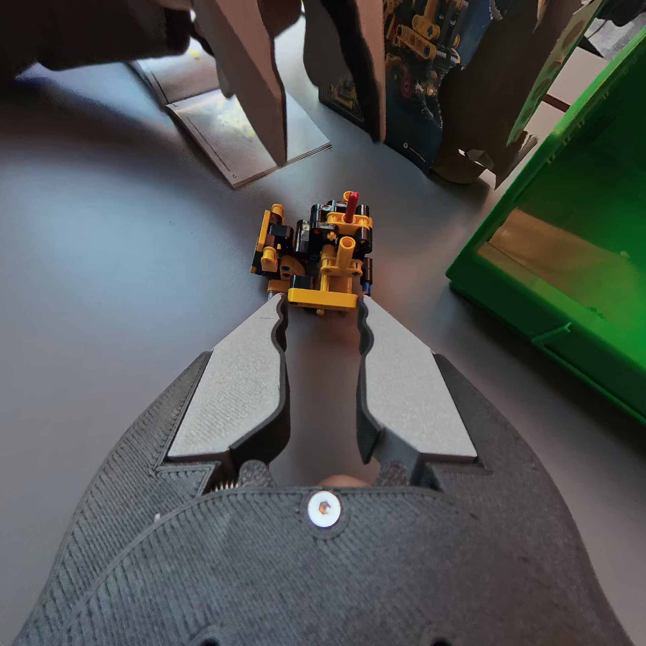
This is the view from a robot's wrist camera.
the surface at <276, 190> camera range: 0.220 m
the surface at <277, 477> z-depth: 0.140 m
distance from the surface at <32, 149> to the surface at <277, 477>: 0.306 m
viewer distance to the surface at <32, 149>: 0.213 m
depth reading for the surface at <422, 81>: 0.199 m
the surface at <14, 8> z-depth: 0.187 m
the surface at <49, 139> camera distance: 0.219 m
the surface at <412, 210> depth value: 0.225 m
